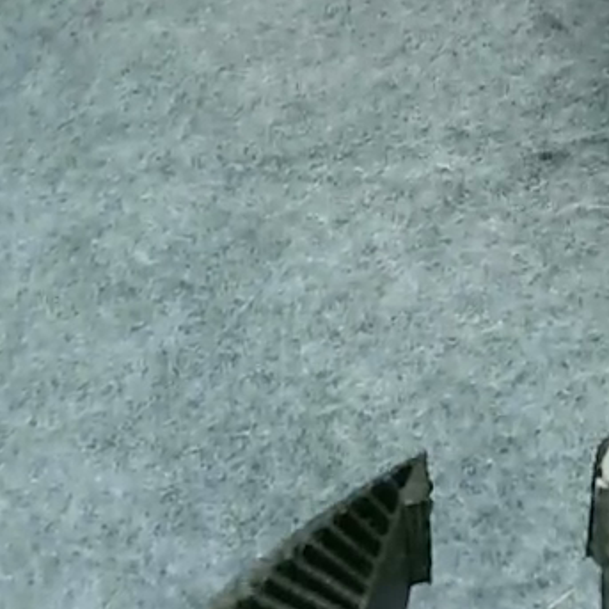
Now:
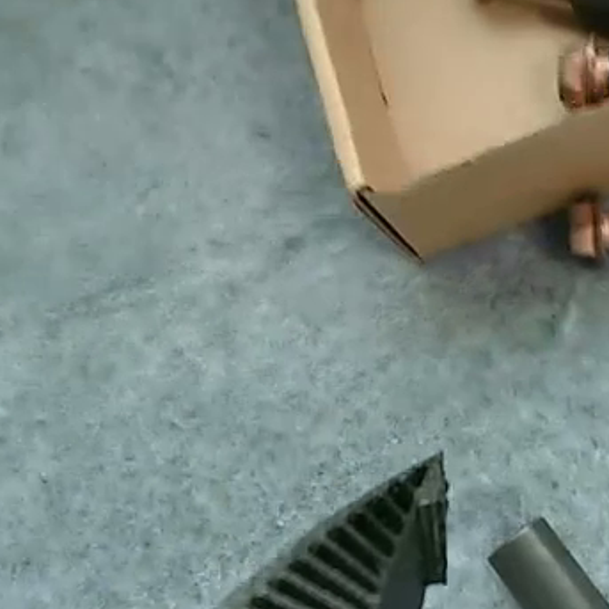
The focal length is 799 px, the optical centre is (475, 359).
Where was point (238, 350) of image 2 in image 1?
[443, 266]
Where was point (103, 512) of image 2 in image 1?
[217, 410]
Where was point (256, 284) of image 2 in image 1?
[491, 194]
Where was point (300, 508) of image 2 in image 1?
[463, 487]
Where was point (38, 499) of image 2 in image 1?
[148, 370]
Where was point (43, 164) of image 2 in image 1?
[282, 0]
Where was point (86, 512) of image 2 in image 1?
[197, 404]
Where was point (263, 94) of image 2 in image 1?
out of view
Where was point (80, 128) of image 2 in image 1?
out of view
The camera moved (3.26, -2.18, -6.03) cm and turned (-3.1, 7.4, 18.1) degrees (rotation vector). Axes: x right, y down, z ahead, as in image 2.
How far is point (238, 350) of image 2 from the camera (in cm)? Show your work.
Match in image 1: (443, 266)
Lens distortion: small
With the camera's turn undone = (443, 266) rotated by (3.1, -7.4, -18.1) degrees = (305, 252)
Parallax in y = 252 - 350 = -98 px
Pixels from centre = 252 - 359 = -107 px
Depth = (focal length * move down - pixels from centre * move ahead) / parallax = (799 * (-2.18) - (-107) * (-6.03)) / (-98) = (-1741.82 - 645.21) / (-98) = -2387.03 / (-98) = 24.4 cm
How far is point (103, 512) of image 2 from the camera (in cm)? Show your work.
Match in image 1: (217, 410)
Lens distortion: small
With the camera's turn undone = (217, 410) rotated by (3.1, -7.4, -18.1) degrees = (124, 467)
Parallax in y = 467 - 512 = -45 px
Pixels from centre = 467 - 359 = 108 px
Depth = (focal length * move down - pixels from centre * move ahead) / parallax = (799 * (-2.18) - 108 * (-6.03)) / (-45) = (-1741.82 - (-651.24)) / (-45) = -1090.58 / (-45) = 24.2 cm
